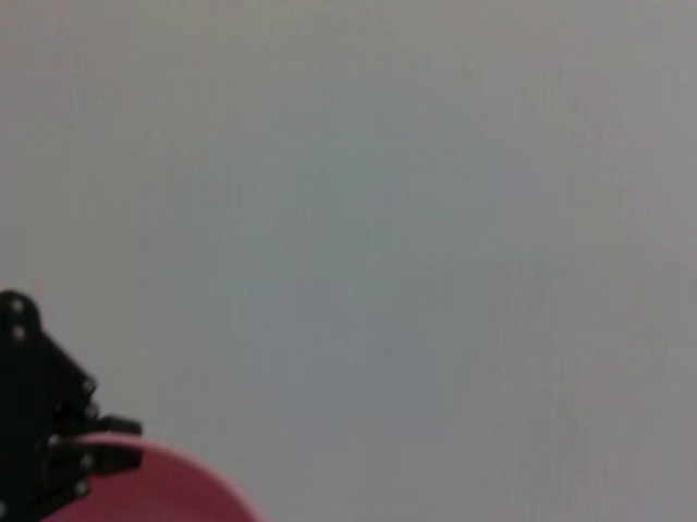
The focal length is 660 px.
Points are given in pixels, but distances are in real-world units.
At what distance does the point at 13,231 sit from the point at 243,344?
0.727 feet

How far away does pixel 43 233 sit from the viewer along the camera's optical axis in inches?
20.81

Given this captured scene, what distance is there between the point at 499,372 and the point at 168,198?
0.885 ft

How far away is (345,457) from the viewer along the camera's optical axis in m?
0.447

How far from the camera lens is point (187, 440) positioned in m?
0.490

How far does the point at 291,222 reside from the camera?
461 mm

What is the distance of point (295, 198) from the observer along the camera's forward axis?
459 mm

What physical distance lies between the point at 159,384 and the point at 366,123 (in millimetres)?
247

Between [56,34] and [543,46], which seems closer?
[543,46]

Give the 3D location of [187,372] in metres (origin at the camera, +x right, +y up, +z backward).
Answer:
(-0.124, -0.081, -0.489)

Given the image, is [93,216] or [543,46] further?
[93,216]

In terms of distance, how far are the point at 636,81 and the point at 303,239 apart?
0.228 meters

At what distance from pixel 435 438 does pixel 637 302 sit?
149 mm

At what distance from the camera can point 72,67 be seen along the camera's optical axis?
1.691 ft

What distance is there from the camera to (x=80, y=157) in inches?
20.34

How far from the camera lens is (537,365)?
40.1 cm

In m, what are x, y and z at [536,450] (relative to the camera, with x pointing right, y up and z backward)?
(0.109, -0.114, -0.401)

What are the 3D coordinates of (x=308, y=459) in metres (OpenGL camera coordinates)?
(-0.033, -0.136, -0.457)

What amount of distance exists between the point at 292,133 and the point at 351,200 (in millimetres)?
65

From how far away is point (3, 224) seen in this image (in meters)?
0.539
